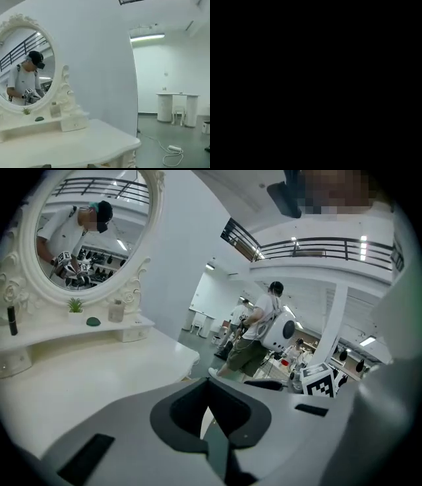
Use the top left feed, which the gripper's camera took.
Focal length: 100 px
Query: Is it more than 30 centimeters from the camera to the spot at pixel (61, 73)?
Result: Yes
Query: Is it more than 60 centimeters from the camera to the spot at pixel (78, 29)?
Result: Yes
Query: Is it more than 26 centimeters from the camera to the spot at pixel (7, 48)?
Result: Yes
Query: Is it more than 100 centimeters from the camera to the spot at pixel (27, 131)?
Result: No
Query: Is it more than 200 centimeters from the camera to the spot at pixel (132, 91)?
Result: No
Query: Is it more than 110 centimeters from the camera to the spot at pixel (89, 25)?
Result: No
